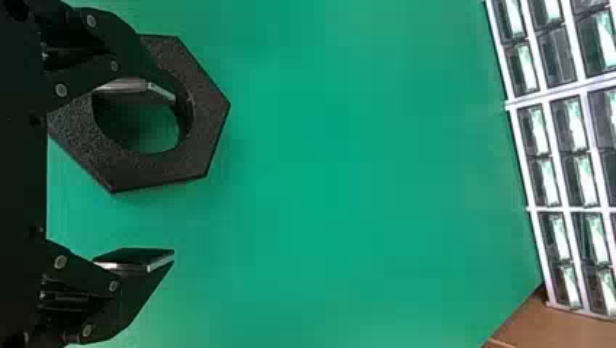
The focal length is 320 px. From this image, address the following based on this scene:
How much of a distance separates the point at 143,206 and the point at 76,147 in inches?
2.40

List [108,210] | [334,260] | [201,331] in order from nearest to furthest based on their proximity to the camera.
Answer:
[108,210] < [201,331] < [334,260]

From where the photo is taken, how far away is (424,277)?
35.4 centimetres

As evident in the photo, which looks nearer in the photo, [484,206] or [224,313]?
[224,313]

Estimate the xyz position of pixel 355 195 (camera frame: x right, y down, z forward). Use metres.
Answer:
(0.045, 0.018, 0.310)

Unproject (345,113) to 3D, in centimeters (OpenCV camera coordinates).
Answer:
(3.5, -6.2, 31.1)

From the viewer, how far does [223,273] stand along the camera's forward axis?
0.235m

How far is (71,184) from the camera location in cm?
18.9

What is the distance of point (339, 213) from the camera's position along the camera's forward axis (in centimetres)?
29.8

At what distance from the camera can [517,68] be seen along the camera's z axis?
1.480ft

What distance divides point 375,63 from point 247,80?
6.04 inches

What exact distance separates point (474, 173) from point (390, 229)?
175 mm

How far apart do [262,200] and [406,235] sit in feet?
0.569

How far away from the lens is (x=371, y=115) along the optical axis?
330mm

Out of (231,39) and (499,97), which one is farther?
(499,97)

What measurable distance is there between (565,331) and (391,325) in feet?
1.020

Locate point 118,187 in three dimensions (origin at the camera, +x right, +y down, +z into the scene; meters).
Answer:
(-0.105, 0.006, 0.171)

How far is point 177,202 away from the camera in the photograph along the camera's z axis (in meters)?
0.222

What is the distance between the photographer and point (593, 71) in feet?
1.267

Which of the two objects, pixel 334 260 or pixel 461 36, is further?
pixel 461 36

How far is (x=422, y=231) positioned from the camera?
357 mm

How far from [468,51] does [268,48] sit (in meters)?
0.313

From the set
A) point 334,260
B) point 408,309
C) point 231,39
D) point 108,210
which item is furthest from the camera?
point 408,309
